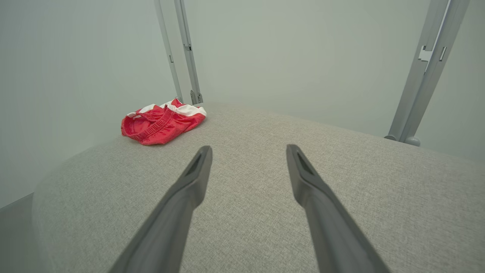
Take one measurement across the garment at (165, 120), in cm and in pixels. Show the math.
Physical span ≈ 16.5 cm
Opposite edges: (128, 136), (198, 107)
Span in pixels = √((198 − 128)² + (136 − 107)²) = 76 px
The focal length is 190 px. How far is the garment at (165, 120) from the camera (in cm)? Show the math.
Depth = focal length × physical span ÷ span in pixels = 190 × 16.5 ÷ 76 = 41.2 cm
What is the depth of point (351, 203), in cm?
22.0
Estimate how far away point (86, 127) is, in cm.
79.1
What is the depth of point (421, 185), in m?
0.24
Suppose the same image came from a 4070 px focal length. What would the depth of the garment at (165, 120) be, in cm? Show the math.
Depth = focal length × physical span ÷ span in pixels = 4070 × 16.5 ÷ 76 = 883.6 cm
